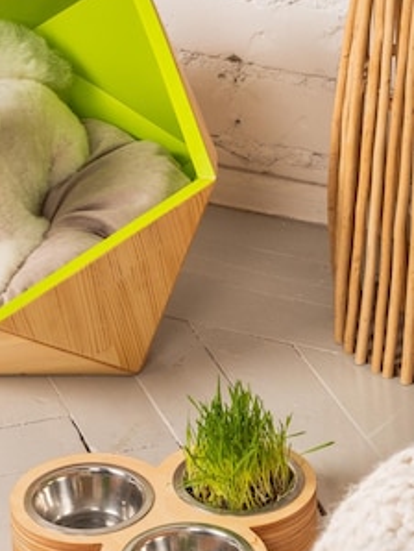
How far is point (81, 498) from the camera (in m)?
3.210
